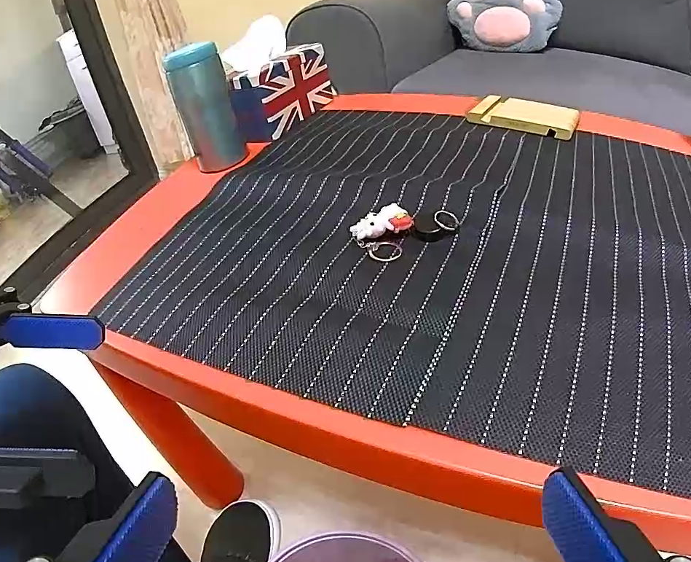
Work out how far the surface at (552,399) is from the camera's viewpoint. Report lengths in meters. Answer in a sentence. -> The range from the camera to the surface at (552,399) is 0.217 m.
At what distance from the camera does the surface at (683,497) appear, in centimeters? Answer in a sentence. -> The z-distance from the camera to the surface at (683,497) is 15.5 cm.
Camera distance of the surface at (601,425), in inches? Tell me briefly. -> The surface at (601,425) is at a depth of 7.8 in.
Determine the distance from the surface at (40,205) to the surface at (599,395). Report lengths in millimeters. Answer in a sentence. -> The segment joining the surface at (40,205) and the surface at (599,395) has a length of 2614 mm.
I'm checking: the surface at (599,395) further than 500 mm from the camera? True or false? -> false
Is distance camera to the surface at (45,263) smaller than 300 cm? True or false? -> true
